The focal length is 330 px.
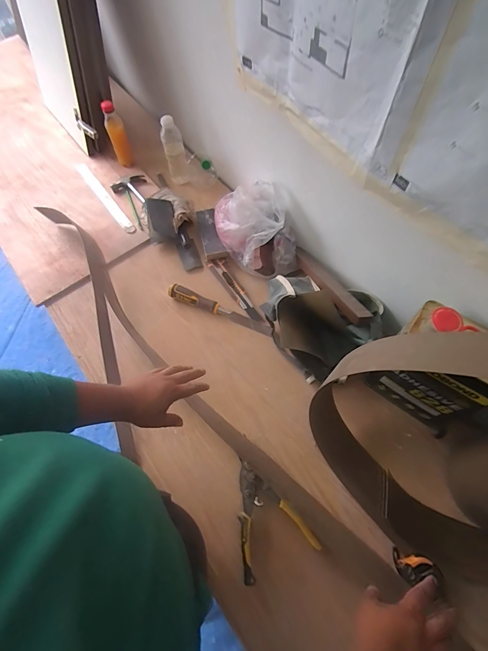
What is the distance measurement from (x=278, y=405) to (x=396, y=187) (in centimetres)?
45.9

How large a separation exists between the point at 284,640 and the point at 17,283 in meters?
1.77

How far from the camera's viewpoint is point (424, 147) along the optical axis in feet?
1.35

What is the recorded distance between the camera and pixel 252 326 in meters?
0.81

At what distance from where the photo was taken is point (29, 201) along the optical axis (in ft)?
3.35

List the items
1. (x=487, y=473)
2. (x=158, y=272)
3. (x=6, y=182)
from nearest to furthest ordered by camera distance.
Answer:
(x=487, y=473), (x=158, y=272), (x=6, y=182)

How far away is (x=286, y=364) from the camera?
0.75 metres

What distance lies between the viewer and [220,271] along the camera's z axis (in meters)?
0.88

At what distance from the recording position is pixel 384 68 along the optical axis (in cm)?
39.1

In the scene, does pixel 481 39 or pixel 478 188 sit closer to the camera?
pixel 481 39

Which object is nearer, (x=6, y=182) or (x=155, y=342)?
(x=155, y=342)

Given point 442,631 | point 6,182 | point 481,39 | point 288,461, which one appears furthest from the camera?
point 6,182

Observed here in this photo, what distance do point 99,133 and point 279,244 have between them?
0.69m

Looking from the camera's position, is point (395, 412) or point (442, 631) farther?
point (395, 412)

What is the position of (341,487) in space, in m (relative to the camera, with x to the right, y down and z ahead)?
(0.191, 0.318, 0.655)

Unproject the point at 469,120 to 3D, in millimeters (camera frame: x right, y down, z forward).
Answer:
(242, -220, 359)

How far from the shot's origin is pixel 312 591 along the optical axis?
560 millimetres

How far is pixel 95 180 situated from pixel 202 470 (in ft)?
3.00

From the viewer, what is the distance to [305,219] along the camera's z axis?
819 mm

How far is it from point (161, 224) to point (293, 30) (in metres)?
0.52

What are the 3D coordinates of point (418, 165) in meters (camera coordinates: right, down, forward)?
(0.223, -0.204, 0.428)

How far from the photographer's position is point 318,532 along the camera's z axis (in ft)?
1.94

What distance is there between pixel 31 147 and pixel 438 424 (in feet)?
4.81
